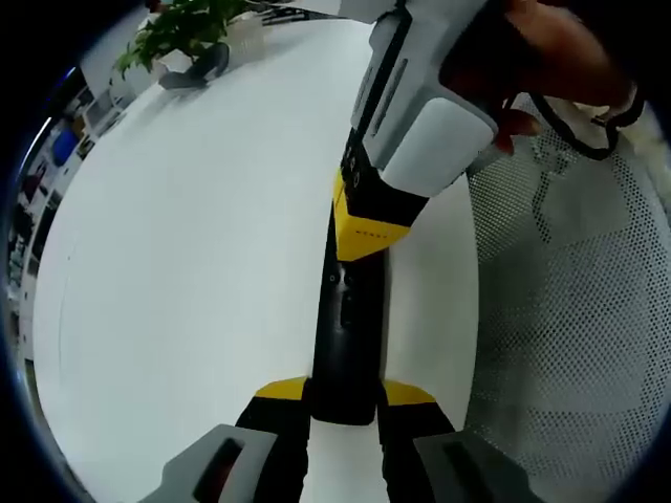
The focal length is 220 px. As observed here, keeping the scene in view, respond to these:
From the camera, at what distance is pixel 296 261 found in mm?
151

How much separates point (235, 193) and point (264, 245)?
64mm

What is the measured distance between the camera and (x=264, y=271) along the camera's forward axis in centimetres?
14.8

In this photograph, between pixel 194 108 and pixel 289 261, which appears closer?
pixel 289 261

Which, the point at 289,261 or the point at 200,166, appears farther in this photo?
the point at 200,166

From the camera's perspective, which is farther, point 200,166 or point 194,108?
point 194,108

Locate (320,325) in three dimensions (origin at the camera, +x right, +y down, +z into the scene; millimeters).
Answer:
(-15, 32, 123)

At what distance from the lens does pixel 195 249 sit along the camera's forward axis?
15.2 cm

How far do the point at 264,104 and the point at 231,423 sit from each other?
343 mm

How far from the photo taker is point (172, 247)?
6.00 inches

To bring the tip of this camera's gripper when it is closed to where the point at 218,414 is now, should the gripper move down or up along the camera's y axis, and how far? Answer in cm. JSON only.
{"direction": "down", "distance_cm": 5.4}

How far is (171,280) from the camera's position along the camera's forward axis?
0.143 metres

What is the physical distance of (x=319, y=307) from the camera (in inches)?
5.03

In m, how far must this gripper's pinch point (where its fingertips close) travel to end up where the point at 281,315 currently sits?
0.047

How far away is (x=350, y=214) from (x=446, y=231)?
0.109 meters

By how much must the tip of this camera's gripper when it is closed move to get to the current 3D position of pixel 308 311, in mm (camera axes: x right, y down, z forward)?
(-22, -23, 16)

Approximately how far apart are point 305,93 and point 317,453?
0.375 meters

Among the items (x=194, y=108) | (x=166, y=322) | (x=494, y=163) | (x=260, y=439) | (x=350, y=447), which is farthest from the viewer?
(x=194, y=108)

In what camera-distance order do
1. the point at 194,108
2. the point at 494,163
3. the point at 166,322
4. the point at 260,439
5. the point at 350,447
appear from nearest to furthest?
the point at 260,439
the point at 350,447
the point at 166,322
the point at 494,163
the point at 194,108

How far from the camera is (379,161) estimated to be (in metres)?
0.057

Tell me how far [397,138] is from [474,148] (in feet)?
0.064

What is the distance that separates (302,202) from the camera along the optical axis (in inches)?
6.51

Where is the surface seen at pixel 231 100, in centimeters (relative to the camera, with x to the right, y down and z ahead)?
(-17.5, -25.6, 22.9)

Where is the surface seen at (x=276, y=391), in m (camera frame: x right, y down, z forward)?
(-0.031, 0.055, 0.085)

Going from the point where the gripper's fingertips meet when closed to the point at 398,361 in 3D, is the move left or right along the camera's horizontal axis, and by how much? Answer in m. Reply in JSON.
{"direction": "right", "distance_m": 0.036}

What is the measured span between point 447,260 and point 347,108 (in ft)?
0.667

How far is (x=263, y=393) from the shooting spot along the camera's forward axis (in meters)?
0.081
